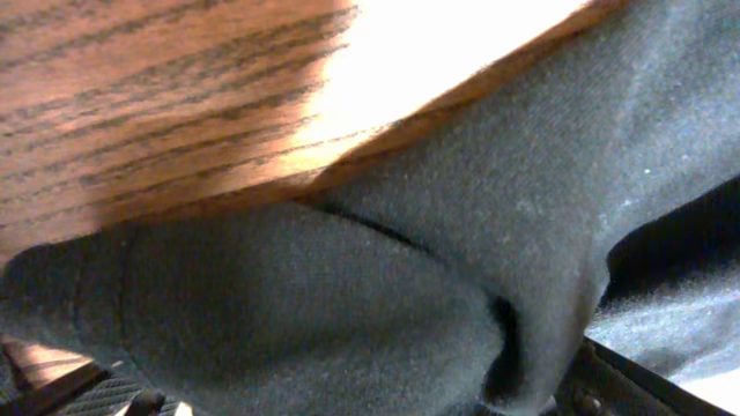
### How far from the tips of my gripper is the black garment at pixel column 394, row 301?
The black garment at pixel column 394, row 301 is 28 mm away.

